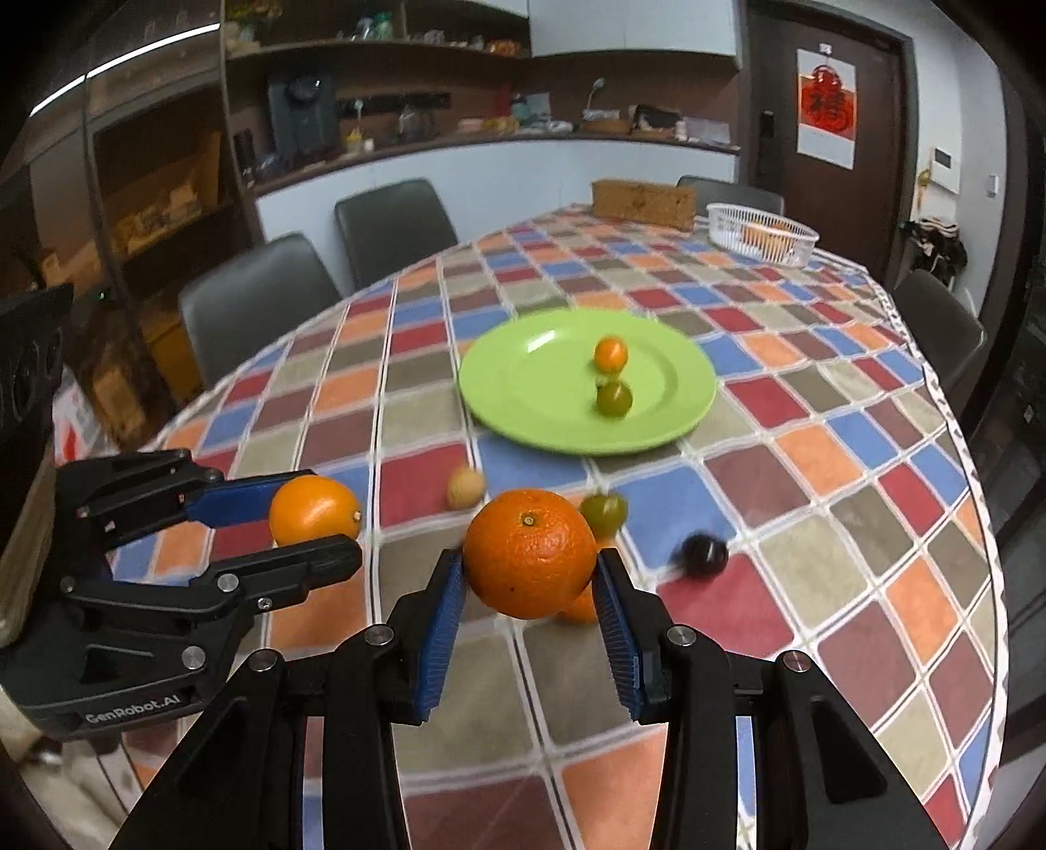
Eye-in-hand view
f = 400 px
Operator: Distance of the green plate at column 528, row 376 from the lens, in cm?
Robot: 35.4 centimeters, roughly.
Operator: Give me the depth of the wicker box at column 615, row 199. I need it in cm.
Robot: It's about 83.1 centimeters away.
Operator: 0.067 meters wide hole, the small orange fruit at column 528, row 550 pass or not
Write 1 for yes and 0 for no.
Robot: 1
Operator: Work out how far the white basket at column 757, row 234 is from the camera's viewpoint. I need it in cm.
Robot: About 62.4 centimeters.
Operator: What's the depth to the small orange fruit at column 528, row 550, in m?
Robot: I'd estimate 0.104 meters.
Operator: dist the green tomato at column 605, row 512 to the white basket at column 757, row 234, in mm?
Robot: Estimated: 739 millimeters.
